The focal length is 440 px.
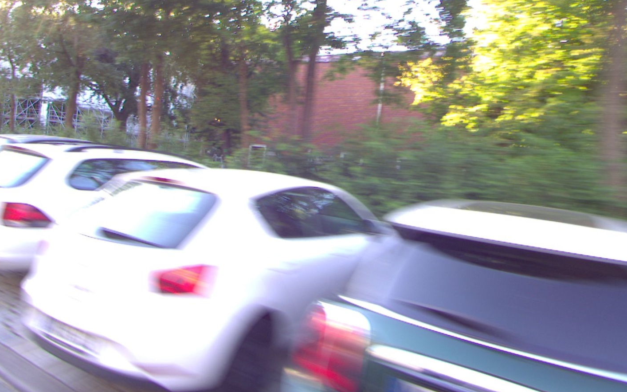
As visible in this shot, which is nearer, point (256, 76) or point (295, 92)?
point (295, 92)

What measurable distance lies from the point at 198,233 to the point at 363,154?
14.6 feet

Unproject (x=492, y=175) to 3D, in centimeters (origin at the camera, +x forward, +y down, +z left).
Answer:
(629, -28, -258)

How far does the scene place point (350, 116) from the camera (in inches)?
1064

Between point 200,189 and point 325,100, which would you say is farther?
point 325,100

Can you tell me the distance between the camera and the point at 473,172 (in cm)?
643

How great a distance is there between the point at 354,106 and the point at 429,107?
6.79m

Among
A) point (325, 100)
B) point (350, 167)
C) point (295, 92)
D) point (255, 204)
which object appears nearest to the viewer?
point (255, 204)

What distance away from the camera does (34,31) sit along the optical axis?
528 inches

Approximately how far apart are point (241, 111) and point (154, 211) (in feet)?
28.2

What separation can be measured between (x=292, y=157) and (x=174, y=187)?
5839 mm

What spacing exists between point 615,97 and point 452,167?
1940 millimetres

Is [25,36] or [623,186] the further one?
[25,36]

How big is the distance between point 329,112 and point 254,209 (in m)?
25.5

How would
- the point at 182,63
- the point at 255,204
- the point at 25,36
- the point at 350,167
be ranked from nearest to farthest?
the point at 255,204 < the point at 350,167 < the point at 182,63 < the point at 25,36

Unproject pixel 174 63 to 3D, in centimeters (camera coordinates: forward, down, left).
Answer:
(1027, -300, 328)

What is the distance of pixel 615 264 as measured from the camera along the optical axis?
152cm

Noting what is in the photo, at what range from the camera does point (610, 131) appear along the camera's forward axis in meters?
4.86

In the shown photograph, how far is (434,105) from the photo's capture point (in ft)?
66.5

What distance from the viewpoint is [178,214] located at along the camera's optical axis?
2.76m

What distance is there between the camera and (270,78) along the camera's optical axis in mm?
10537

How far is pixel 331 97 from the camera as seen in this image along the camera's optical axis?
91.1 ft

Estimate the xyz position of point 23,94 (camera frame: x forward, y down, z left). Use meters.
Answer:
(15.27, -3.41, 10.10)
